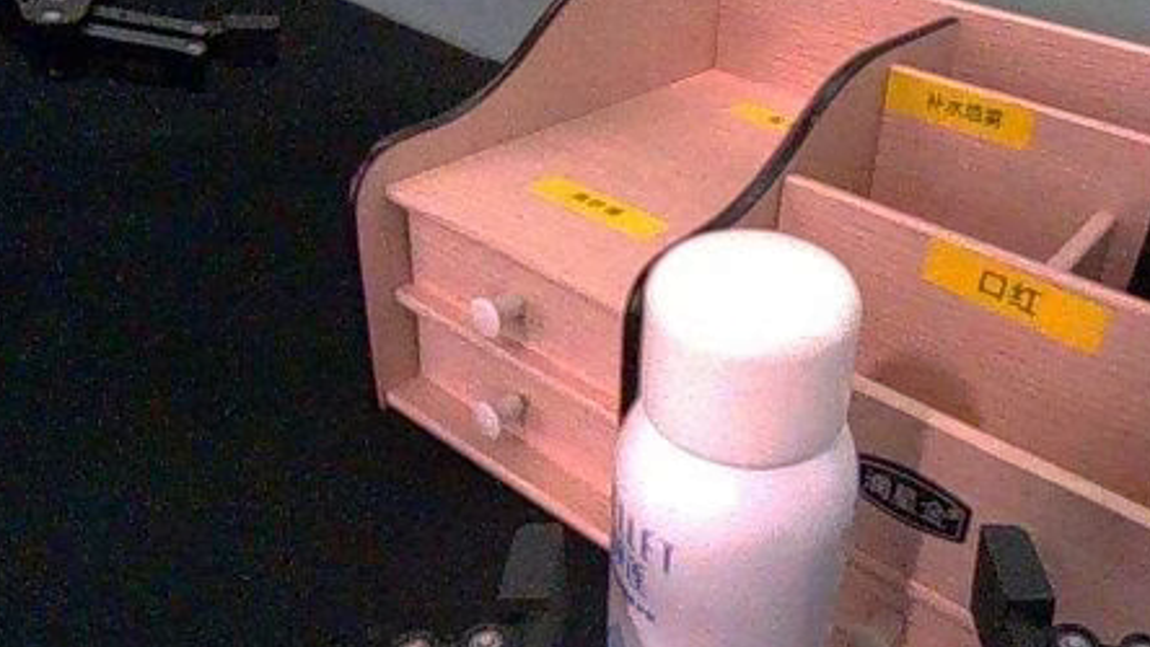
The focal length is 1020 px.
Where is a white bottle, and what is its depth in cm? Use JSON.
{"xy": [726, 495], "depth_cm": 16.5}
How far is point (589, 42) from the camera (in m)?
0.38
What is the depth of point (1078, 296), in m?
0.26
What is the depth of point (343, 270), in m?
0.43
